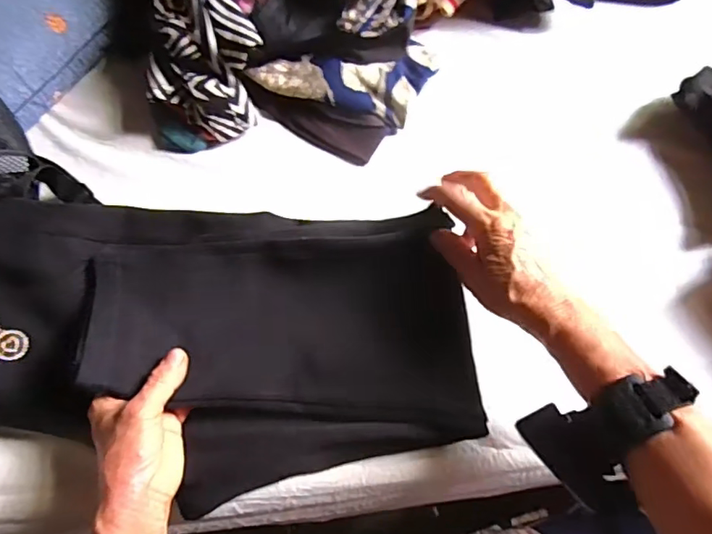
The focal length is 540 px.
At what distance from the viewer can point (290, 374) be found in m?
0.424

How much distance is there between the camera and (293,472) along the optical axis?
15.69 inches

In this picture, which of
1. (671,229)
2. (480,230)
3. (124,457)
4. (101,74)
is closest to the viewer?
(124,457)

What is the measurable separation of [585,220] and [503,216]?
6.63 inches

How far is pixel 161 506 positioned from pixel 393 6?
1.604 ft

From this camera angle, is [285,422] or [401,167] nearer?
[285,422]

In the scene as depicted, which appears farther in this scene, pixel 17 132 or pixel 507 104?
pixel 507 104

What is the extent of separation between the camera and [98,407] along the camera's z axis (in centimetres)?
38.3

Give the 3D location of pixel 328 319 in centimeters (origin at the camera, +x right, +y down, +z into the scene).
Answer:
(-2.3, 4.2, 42.9)

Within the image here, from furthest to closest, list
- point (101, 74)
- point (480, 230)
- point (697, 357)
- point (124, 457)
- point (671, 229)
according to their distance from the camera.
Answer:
1. point (101, 74)
2. point (671, 229)
3. point (697, 357)
4. point (480, 230)
5. point (124, 457)

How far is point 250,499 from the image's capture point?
1.371 feet

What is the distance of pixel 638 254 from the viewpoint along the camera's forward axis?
51.7cm

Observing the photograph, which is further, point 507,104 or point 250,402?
point 507,104

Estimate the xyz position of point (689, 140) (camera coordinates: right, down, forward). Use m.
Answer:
(0.316, -0.120, 0.548)

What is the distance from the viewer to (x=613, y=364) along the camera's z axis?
0.358 meters

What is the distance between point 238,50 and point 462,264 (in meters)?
0.290

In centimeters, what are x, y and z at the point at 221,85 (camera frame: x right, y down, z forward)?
(-13.2, -17.6, 52.0)

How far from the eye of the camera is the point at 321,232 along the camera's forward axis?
1.525ft

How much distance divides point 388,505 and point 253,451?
0.404ft

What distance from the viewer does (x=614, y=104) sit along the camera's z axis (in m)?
0.587

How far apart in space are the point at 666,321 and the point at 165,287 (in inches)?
16.56

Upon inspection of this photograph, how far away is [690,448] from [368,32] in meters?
0.440

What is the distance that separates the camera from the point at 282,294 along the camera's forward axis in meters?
0.431
